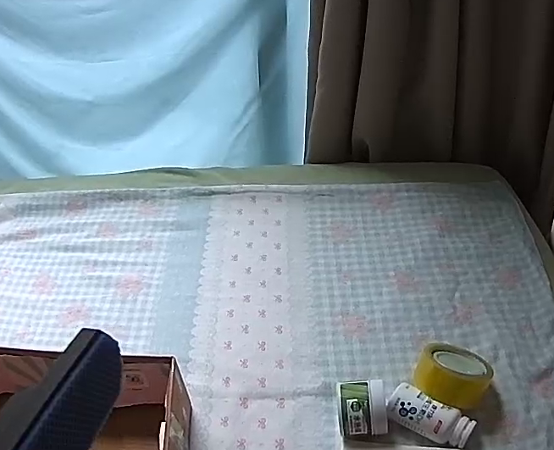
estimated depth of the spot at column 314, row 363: 68.7 cm.
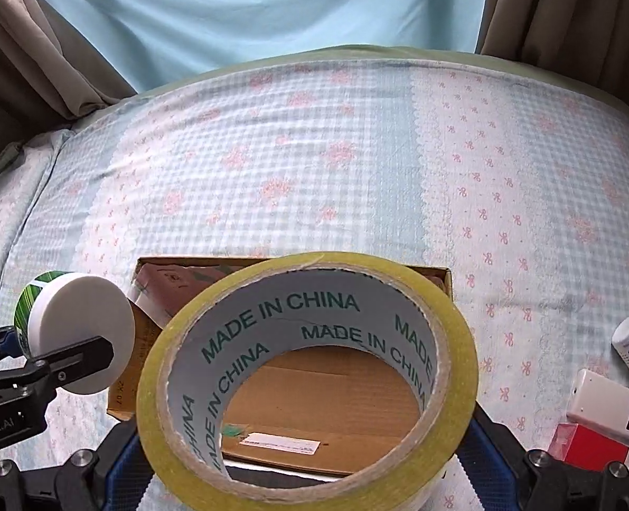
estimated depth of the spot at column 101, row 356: 14.4 cm.
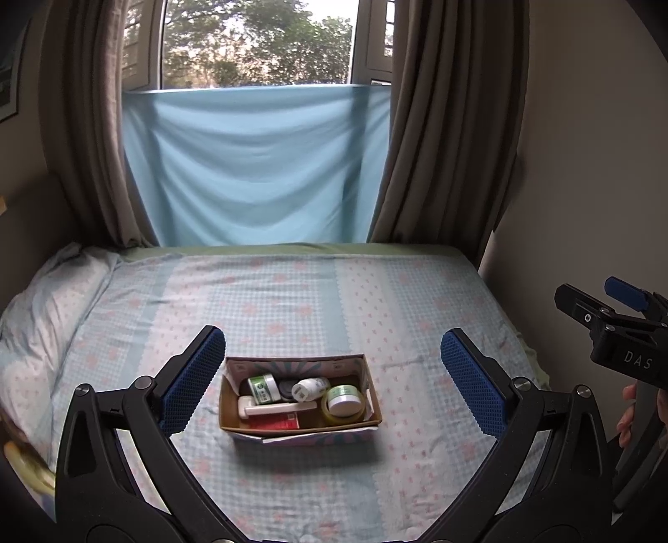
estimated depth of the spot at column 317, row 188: 111.7 cm.
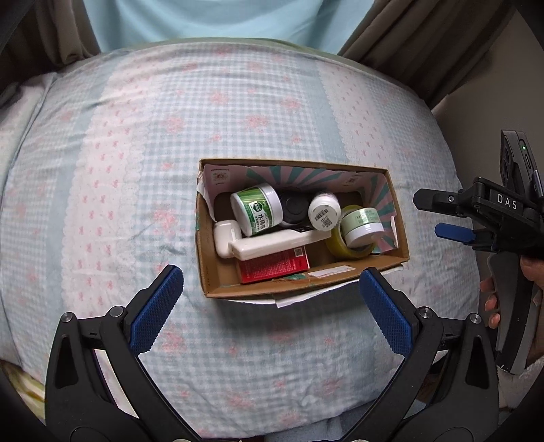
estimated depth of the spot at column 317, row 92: 48.9 cm.
